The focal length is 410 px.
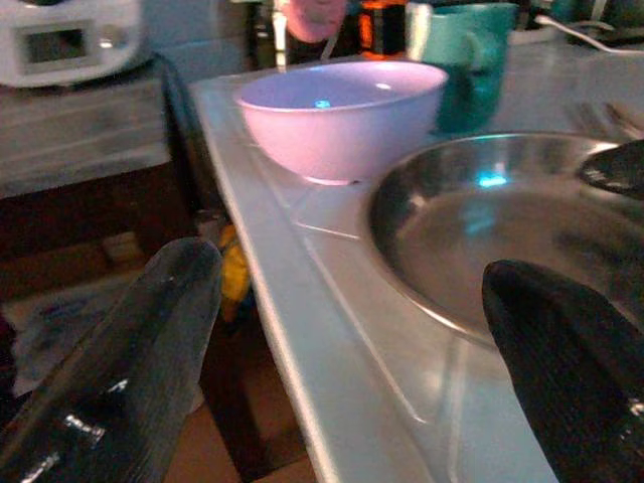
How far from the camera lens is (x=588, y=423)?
62 millimetres

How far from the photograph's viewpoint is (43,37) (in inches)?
25.26

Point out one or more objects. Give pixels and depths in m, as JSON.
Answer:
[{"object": "plate", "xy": [503, 231], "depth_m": 0.214}]

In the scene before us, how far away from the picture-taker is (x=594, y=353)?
0.202 ft

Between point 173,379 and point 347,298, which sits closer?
point 173,379

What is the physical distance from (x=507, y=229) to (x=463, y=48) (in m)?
0.150

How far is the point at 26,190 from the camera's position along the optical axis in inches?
14.54

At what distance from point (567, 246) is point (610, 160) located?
0.166 feet

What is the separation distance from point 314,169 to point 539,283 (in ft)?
0.632

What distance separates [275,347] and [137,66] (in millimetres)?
742

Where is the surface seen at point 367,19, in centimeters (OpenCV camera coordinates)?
(7.1, -35.4, 65.0)

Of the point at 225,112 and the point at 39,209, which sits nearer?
the point at 39,209

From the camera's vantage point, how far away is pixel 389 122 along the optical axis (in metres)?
0.226

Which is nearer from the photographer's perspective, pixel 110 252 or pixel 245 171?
pixel 245 171

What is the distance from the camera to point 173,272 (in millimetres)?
77

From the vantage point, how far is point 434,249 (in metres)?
0.208

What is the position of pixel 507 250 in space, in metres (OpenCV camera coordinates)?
(0.092, 0.005, 0.202)

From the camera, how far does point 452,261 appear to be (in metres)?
0.199
